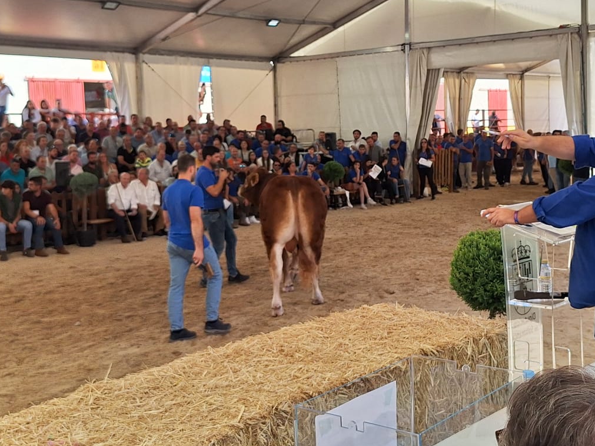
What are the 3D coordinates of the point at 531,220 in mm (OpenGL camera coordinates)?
(958, 9, -3030)

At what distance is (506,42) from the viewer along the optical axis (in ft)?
54.2

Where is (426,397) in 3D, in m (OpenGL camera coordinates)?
(0.47, -0.62, -2.72)

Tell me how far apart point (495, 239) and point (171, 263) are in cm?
273

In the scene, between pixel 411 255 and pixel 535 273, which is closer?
pixel 535 273

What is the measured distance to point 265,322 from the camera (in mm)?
7309

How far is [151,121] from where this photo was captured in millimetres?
16928

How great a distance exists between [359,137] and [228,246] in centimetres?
950

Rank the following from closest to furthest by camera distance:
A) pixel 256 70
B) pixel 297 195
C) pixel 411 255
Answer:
1. pixel 297 195
2. pixel 411 255
3. pixel 256 70

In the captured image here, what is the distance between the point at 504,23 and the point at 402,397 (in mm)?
15315

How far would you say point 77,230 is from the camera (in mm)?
12761

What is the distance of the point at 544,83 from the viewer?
87.8ft

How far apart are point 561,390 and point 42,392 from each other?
16.3ft

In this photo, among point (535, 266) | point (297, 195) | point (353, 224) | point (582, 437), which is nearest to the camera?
point (582, 437)

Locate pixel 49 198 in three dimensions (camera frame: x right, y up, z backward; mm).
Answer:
(-3876, 408, -12159)

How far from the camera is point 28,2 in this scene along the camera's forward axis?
595 inches

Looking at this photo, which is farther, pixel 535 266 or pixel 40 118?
pixel 40 118

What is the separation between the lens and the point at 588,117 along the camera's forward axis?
15.0 m

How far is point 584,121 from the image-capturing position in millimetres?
14989

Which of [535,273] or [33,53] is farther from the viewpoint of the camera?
[33,53]

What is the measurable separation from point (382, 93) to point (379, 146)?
157cm

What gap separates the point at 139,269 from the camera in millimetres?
10344

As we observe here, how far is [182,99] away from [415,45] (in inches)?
241
